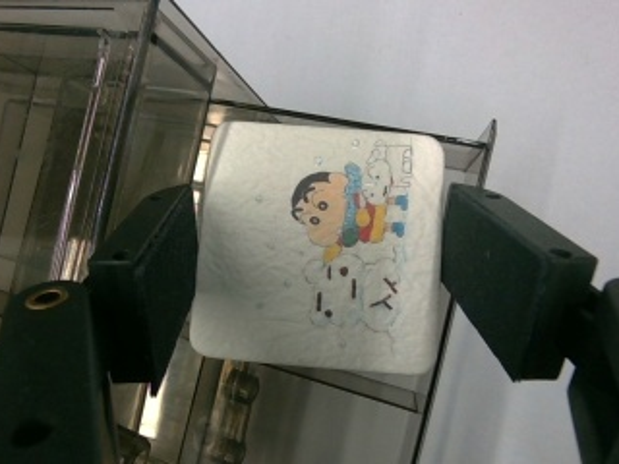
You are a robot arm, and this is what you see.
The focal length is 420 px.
The scene depth at the spot at pixel 142,310 is 0.068 metres.
The 3D distance between the spot at pixel 583,412 and the spot at pixel 142,310 comes to 0.072 metres.
The distance from the camera to the spot at pixel 486,99 exceeds that to the spot at pixel 583,412 by 0.101 metres.
Between the spot at pixel 511,227 and the spot at pixel 258,397, the nearer to the camera turns out to be the spot at pixel 511,227.
In this image, the depth of the spot at pixel 68,304 is roughly 0.065 metres.
Straight-line distance, the spot at pixel 68,304 to the spot at pixel 532,441: 0.160 metres.
Going straight from the spot at pixel 511,227 to the spot at pixel 258,397 covers 0.139 metres.
